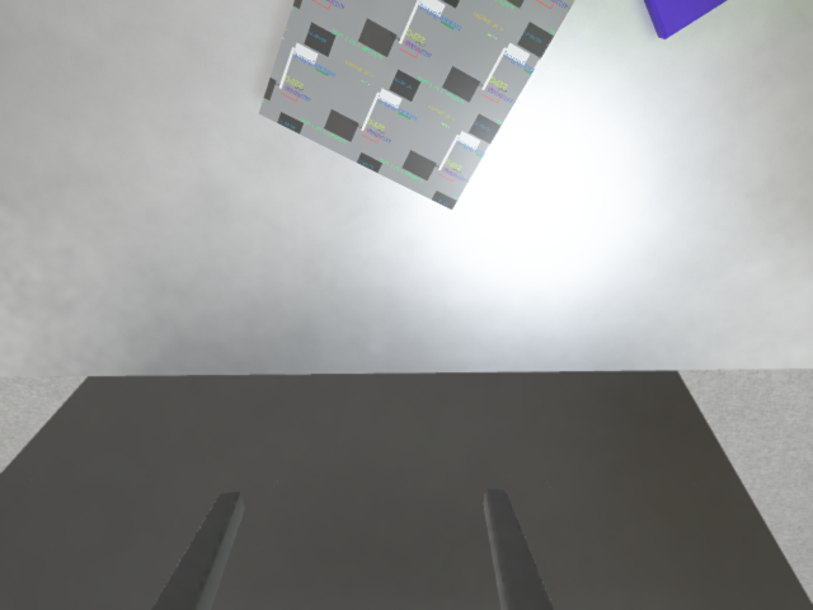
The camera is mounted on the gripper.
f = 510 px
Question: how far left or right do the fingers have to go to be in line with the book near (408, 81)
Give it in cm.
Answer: 1.1 cm right

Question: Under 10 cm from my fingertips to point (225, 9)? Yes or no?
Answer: No

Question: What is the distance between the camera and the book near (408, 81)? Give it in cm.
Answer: 29.5 cm

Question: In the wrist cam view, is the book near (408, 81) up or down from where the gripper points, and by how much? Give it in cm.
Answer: 6.7 cm up

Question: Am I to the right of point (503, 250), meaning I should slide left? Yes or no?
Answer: No

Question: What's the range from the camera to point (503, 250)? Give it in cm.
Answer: 36.7 cm

